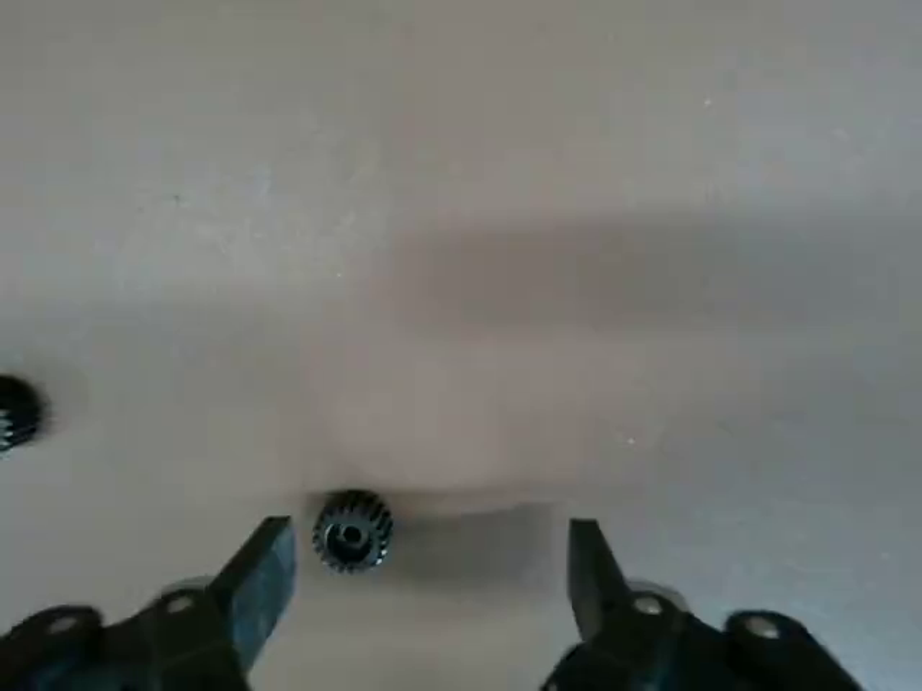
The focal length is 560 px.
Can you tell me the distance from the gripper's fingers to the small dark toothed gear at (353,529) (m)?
0.025 m

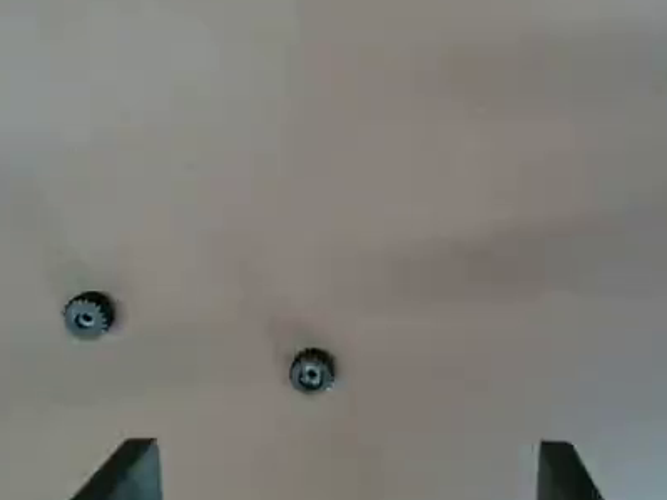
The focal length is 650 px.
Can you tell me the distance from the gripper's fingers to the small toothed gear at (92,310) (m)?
0.196 m

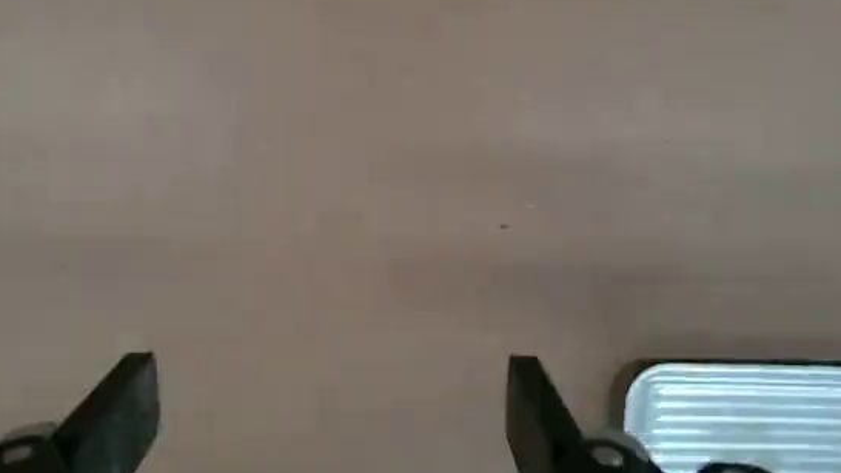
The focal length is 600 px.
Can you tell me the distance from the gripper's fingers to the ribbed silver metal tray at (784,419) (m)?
0.434 m

